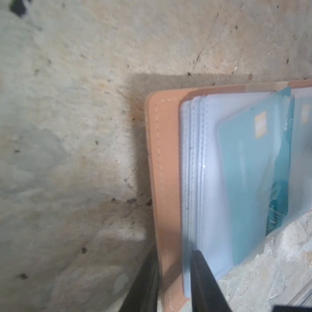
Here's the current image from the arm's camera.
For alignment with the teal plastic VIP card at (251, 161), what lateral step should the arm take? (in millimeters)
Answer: 46 millimeters to the right
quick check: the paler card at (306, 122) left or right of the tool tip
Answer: right
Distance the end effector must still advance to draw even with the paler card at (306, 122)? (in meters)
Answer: approx. 0.071 meters
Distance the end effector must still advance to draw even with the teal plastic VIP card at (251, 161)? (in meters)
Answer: approx. 0.035 meters
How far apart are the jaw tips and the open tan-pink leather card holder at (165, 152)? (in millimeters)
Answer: approx. 52 millimeters
